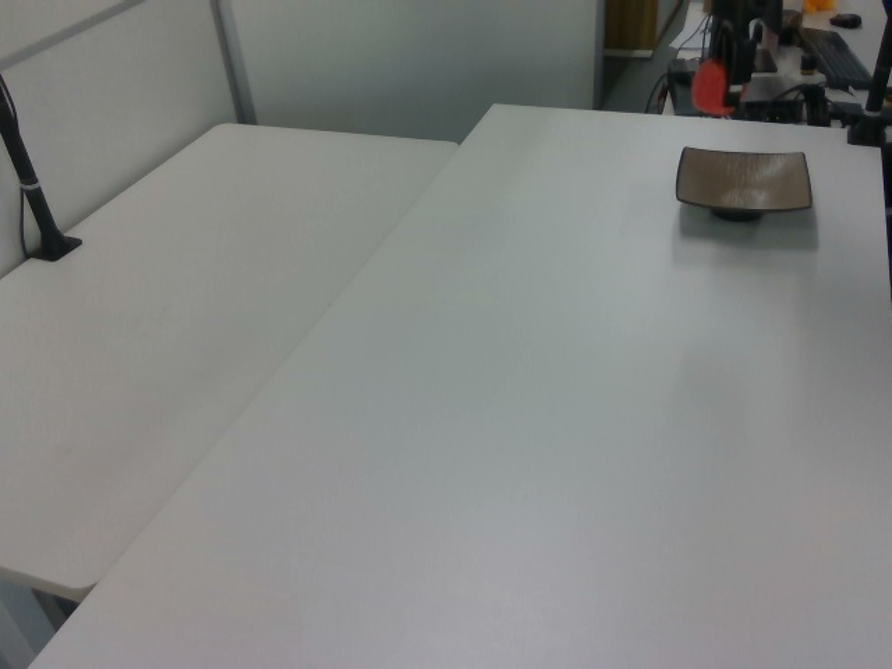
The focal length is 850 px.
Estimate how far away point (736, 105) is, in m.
1.239
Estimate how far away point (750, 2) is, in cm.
115.5
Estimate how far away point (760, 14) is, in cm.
117.3
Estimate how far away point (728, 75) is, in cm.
120.9
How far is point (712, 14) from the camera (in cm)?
119.1
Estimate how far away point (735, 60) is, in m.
1.173
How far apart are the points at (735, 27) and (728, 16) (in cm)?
1.9
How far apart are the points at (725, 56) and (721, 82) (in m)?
0.093
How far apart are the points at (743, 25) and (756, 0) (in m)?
0.035
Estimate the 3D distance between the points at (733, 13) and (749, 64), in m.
0.073
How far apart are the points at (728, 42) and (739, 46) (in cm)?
4.7
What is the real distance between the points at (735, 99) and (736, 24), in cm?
10.6
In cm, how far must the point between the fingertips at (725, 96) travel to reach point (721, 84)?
3.5
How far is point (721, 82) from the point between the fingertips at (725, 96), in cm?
3.5
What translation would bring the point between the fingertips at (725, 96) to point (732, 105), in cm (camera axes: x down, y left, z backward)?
2.3, 0.3, 3.9
